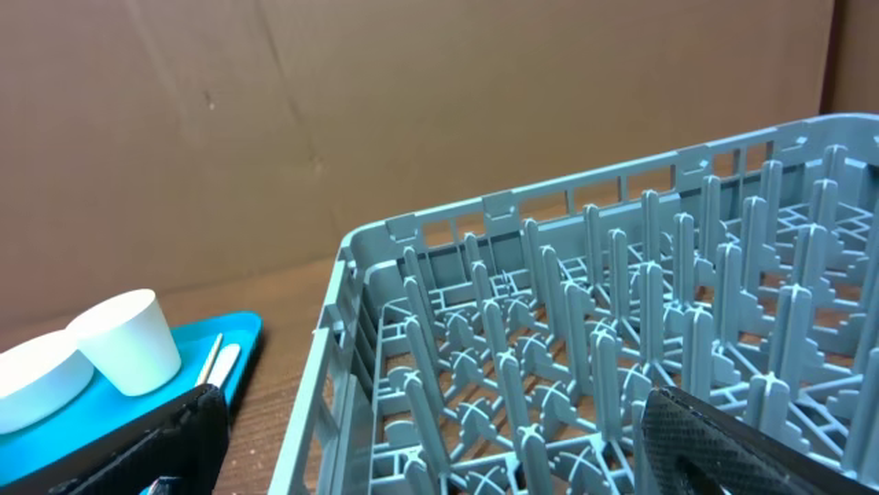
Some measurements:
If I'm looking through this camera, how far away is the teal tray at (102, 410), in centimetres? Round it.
43
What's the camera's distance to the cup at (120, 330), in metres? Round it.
0.39
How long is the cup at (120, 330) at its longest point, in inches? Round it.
4
